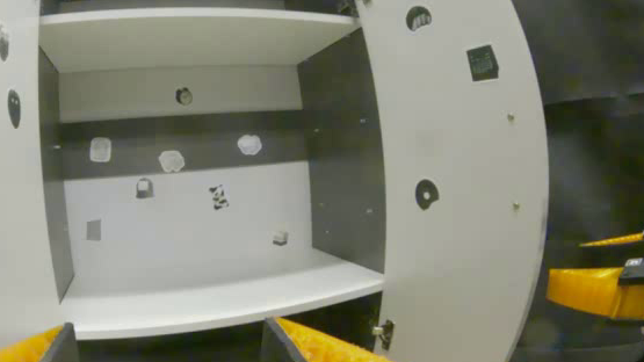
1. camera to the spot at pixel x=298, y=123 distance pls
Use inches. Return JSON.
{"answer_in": 29.2}
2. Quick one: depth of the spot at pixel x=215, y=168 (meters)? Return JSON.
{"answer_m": 0.654}
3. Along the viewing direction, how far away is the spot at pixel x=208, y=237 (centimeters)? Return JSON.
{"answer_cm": 65.1}
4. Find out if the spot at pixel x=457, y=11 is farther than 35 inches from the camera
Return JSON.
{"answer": false}
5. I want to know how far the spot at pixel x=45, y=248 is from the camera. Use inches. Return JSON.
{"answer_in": 11.8}
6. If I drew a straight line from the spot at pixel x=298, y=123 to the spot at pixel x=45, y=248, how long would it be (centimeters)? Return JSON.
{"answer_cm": 54.5}
